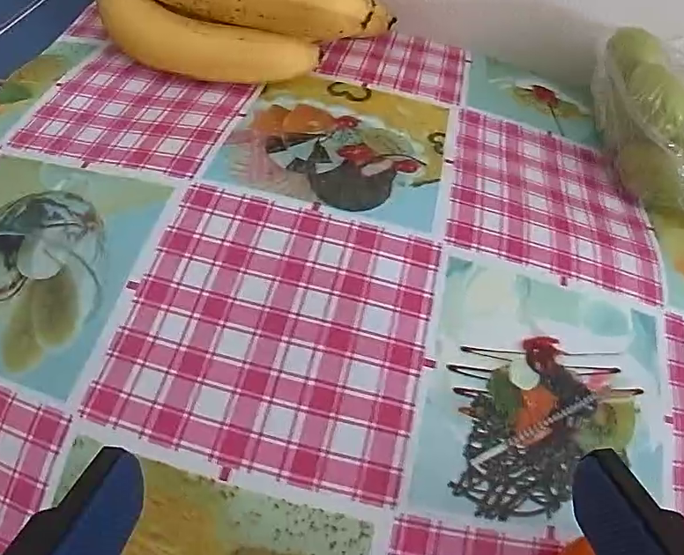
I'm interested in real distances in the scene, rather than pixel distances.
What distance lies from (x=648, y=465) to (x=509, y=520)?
74 mm

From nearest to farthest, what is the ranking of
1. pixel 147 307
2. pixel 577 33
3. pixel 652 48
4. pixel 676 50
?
pixel 147 307 < pixel 652 48 < pixel 676 50 < pixel 577 33

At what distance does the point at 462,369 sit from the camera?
217mm

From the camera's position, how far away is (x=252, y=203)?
0.832 feet

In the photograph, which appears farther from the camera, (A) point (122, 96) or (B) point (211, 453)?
(A) point (122, 96)

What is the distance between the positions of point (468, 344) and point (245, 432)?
0.099 m

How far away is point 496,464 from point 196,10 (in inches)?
11.64

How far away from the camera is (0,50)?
1.070 ft

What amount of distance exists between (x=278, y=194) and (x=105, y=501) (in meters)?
0.189

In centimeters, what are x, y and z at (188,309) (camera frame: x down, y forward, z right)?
(1.3, 21.7, -6.4)

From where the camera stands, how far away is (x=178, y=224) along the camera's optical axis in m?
0.241

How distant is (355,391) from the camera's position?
8.09 inches

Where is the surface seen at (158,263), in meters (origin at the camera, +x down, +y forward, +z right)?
(-0.006, 0.228, -0.080)

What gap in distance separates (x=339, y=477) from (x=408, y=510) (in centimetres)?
2.8

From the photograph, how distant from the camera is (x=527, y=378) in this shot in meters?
0.217

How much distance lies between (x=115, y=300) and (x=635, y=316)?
245 mm

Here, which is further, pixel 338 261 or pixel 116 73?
pixel 116 73

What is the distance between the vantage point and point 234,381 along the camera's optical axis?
0.202 meters

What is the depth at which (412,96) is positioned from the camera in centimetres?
32.9

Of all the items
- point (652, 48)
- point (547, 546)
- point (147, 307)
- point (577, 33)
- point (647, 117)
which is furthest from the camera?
point (577, 33)

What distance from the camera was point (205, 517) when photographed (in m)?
0.170

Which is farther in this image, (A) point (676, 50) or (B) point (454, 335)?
(A) point (676, 50)

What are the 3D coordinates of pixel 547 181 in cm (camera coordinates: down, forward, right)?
(-5.7, 29.8, 12.0)
